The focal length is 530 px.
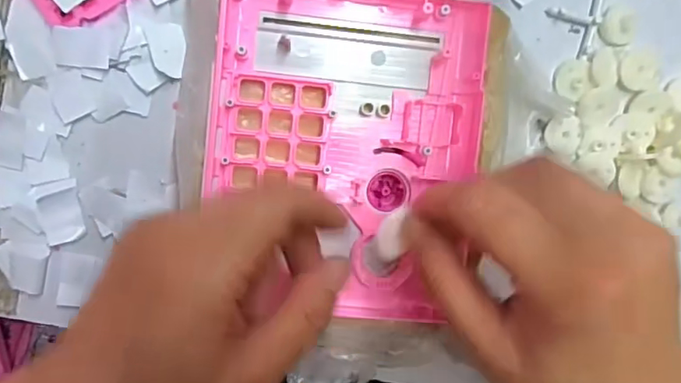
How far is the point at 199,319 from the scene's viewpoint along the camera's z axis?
170 millimetres

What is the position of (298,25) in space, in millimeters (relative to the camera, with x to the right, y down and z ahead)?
(-21, -83, 266)

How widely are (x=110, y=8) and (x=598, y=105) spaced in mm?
275

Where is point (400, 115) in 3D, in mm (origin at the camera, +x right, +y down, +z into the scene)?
(31, -39, 276)

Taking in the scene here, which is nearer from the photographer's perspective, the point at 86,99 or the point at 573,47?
the point at 86,99

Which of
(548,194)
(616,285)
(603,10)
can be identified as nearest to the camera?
(616,285)

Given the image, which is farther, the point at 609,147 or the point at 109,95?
the point at 609,147

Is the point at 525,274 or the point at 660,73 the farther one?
the point at 660,73

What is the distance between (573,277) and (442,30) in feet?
0.504

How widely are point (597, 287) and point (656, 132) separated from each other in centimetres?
19.1

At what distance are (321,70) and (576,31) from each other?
153 mm

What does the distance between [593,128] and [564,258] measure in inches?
6.80

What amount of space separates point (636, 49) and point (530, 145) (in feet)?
0.263

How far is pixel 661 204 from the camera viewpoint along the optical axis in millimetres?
323

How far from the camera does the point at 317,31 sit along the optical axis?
26.8 centimetres

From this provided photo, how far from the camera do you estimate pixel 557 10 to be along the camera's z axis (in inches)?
12.00

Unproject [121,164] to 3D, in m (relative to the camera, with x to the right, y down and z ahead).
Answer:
(-0.122, -0.015, 0.288)

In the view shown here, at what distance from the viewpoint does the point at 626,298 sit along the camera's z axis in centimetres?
16.3

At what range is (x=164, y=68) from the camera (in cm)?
28.2

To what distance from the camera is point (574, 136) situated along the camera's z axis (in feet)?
1.017

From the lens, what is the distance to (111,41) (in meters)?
0.276

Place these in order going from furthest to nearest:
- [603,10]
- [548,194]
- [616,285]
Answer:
[603,10] > [548,194] > [616,285]

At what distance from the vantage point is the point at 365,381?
278 millimetres
